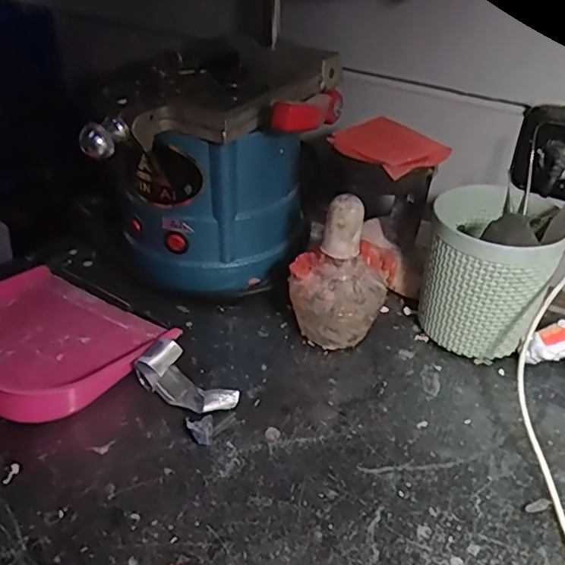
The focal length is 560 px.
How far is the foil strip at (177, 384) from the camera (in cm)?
39.8
